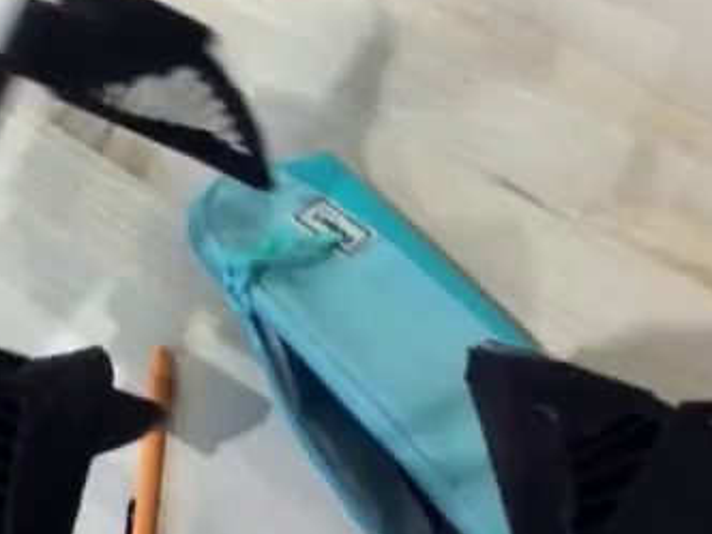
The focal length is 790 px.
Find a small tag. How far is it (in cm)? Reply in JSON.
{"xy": [324, 219], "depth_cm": 32.6}
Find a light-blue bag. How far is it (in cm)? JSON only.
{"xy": [367, 316], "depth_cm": 29.6}
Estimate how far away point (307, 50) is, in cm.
39.8
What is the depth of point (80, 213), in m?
0.441
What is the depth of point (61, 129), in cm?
44.9
